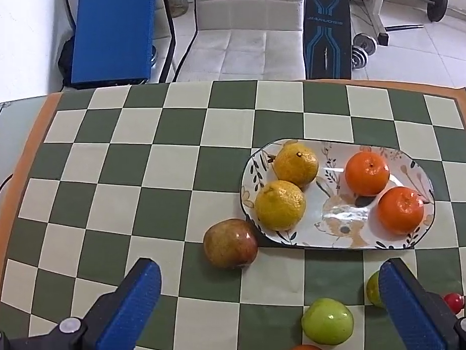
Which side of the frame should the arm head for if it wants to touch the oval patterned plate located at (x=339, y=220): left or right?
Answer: Right.
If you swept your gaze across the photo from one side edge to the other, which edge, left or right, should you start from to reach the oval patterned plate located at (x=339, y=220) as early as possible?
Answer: Right.
